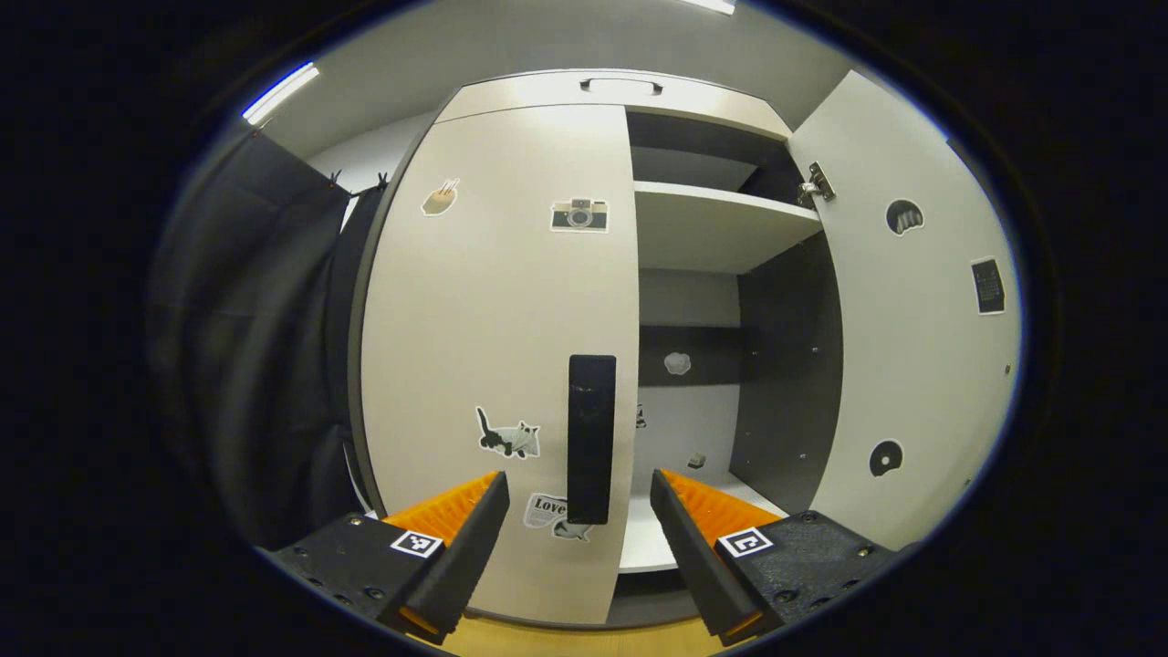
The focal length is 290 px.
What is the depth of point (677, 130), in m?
0.290
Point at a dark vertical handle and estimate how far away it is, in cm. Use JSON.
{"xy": [589, 368], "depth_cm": 17.9}
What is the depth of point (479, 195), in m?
0.235
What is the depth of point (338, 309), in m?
0.667
